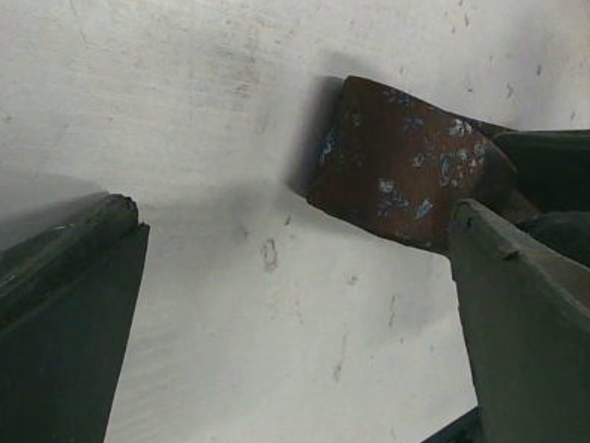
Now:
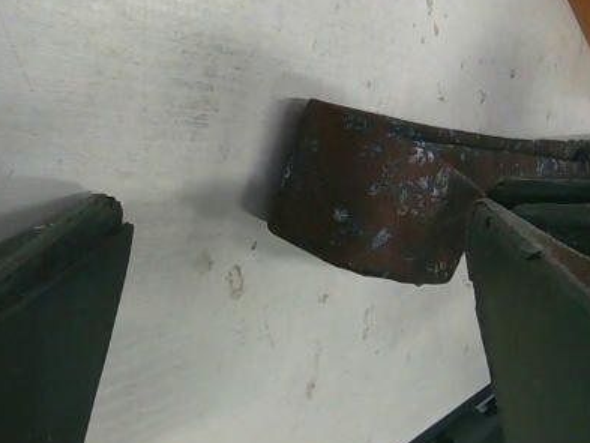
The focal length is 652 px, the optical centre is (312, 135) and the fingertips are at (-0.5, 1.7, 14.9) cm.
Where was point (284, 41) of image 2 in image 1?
[322, 19]
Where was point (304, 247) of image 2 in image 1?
[346, 218]
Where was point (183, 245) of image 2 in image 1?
[221, 215]
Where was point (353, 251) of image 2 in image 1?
[398, 221]
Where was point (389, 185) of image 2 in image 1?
[430, 157]
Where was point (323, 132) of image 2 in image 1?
[365, 106]
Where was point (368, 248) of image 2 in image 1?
[412, 218]
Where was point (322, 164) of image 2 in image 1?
[365, 137]
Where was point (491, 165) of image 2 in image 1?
[525, 144]
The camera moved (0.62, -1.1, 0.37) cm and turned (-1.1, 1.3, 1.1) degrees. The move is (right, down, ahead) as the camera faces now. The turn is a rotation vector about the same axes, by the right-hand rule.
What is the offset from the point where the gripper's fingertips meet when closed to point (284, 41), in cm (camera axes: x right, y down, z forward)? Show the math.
In image 1: (322, 19)
Lens distortion: small
Corrected for the turn = (322, 19) rotated by (1.1, -1.3, -1.1) degrees = (305, 6)
Shift in y = 6 - 41 = -35 px
Pixels from centre = 6 - 135 = -129 px
Depth = (focal length * move down - pixels from centre * move ahead) / shift = (652 * (-1.1) - (-129) * 0.37) / (-35) = (-717.2 - (-47.73)) / (-35) = -669.47 / (-35) = 19.1 cm
Right of the camera = (x - centre x) * depth / focal length = (284 - 312) * 19.1 / 652 = -0.8 cm
Down from the camera = (y - centre y) * depth / focal length = (41 - 135) * 19.1 / 652 = -2.8 cm
From the fingertips = (right, down, depth) - fingertips = (-0.8, -2.8, 19.1) - (-0.5, 1.7, 14.9) = (-0.3, -4.5, 4.2) cm
If I closed now, would that point be between the fingertips? no
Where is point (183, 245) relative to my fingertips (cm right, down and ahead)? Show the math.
In image 1: (221, 215)
Lens distortion: small
Corrected for the turn = (221, 215) rotated by (1.1, -1.3, -1.1) degrees = (208, 204)
Shift in y = 204 - 245 = -41 px
Pixels from centre = 204 - 135 = 69 px
Depth = (focal length * move down - pixels from centre * move ahead) / shift = (652 * (-1.1) - 69 * 0.37) / (-41) = (-717.2 - 25.53) / (-41) = -742.73 / (-41) = 18.1 cm
Right of the camera = (x - centre x) * depth / focal length = (183 - 312) * 18.1 / 652 = -3.6 cm
Down from the camera = (y - centre y) * depth / focal length = (245 - 135) * 18.1 / 652 = 3.1 cm
From the fingertips = (right, down, depth) - fingertips = (-3.6, 3.1, 18.1) - (-0.5, 1.7, 14.9) = (-3.1, 1.4, 3.2) cm
If I closed now, would that point be between the fingertips? no
